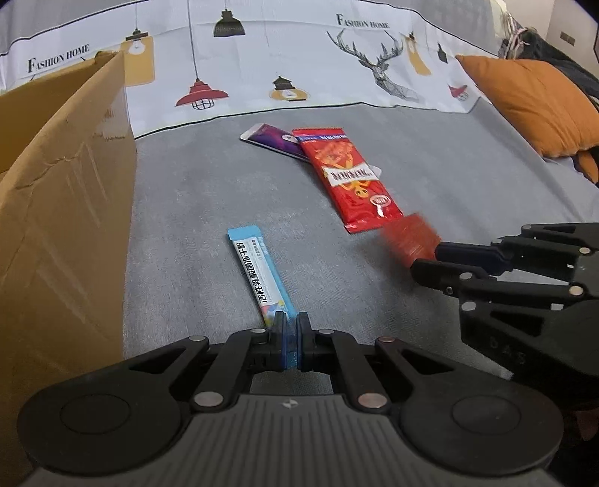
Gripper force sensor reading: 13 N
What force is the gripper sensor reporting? 13 N
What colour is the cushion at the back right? The cushion is orange.
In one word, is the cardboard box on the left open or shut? Open
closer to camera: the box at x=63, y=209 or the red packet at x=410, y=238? Of the red packet at x=410, y=238 and the box at x=63, y=209, the one nearer the lens is the box.
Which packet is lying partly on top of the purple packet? The red packet is lying partly on top of the purple packet.
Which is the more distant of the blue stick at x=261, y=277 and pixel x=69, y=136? Measured from the camera, the farther of the blue stick at x=261, y=277 and pixel x=69, y=136 is the blue stick at x=261, y=277.
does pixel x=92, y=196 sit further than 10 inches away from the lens no
